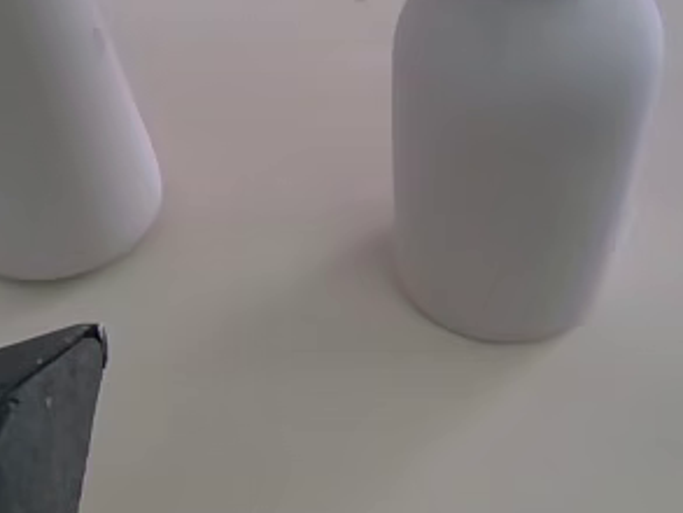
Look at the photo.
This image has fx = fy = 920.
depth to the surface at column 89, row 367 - 3.8 inches
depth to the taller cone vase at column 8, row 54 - 11.0 inches
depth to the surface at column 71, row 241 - 12.8 inches
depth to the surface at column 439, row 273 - 11.7 inches
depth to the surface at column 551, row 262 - 11.2 inches
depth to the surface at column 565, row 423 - 11.3 inches
